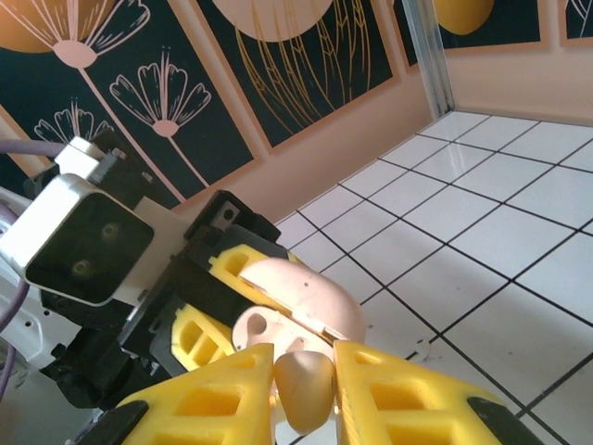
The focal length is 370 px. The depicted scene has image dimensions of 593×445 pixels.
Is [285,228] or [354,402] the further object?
[285,228]

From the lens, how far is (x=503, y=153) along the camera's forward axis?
0.58 m

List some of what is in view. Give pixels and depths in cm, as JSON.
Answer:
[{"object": "tiled desk", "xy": [482, 232], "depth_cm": 46.7}, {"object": "pale earbud", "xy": [304, 382], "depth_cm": 8.3}, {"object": "open charging case", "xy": [310, 301], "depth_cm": 11.1}]

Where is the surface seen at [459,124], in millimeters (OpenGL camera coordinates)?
(322, 201, -718)

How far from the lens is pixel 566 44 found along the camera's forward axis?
550 mm

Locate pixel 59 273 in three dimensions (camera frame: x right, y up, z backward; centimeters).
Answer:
(-8.9, -1.8, -13.6)

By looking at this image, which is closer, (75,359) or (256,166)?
(75,359)

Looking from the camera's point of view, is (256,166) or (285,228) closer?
(285,228)

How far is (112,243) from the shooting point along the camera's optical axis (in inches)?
5.87

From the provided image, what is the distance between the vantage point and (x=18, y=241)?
0.13m

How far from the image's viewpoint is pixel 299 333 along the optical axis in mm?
126

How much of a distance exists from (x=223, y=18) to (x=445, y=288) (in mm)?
568

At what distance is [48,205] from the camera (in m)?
0.14

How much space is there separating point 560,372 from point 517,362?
31 mm

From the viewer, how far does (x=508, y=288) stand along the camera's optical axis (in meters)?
0.39

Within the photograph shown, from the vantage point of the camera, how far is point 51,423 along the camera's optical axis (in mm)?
545

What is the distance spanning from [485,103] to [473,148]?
0.636 feet

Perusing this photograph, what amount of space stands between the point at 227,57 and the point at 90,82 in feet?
0.77
